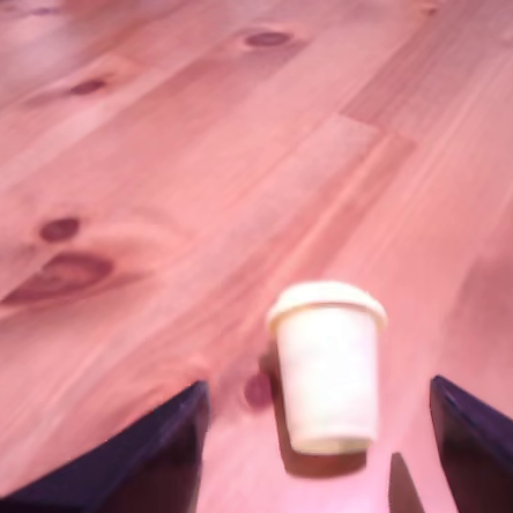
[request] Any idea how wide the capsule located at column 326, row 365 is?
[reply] 3 cm
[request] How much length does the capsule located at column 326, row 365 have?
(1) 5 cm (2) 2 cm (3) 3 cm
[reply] (1) 5 cm
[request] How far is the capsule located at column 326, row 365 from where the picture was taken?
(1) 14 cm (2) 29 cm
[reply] (1) 14 cm
